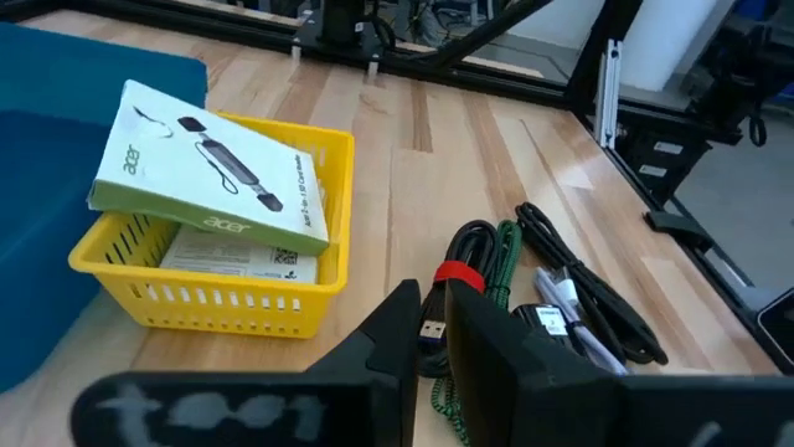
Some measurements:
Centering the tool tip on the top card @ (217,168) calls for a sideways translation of 11 cm to the left.
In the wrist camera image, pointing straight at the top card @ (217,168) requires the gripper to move up.
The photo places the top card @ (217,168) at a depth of 22 cm.
